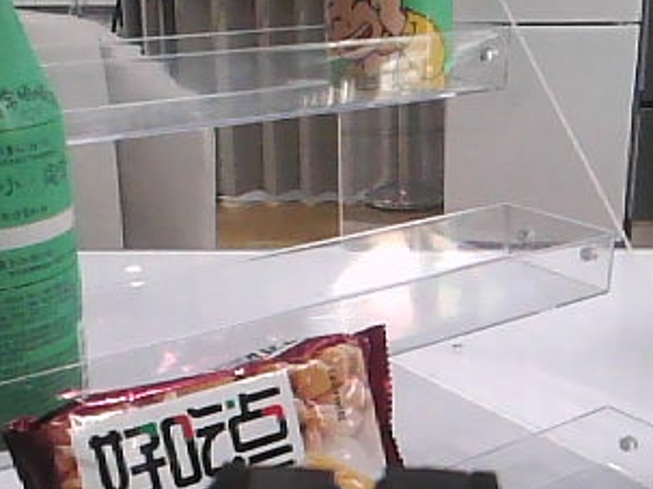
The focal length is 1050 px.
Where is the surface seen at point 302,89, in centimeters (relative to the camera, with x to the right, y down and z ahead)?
(-1.1, -7.0, 48.5)

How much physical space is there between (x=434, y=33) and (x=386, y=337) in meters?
0.163

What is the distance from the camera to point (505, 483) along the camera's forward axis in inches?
21.29

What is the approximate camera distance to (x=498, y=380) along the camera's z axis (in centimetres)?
66.8

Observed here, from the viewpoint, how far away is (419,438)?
59.2cm

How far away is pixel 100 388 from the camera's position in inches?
14.25

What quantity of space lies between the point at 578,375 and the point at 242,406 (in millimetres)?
367

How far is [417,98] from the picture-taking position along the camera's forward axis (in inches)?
20.52

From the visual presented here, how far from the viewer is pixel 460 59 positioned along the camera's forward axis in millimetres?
535

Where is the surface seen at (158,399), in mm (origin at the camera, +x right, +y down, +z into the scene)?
(-55, 51, 346)

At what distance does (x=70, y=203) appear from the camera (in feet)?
1.216

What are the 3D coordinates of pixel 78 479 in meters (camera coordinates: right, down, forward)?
(-0.077, 0.073, 0.328)

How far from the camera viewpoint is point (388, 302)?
17.47 inches

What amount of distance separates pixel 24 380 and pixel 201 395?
0.059m

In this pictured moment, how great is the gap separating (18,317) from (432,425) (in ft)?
1.016

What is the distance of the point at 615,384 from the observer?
0.656 m
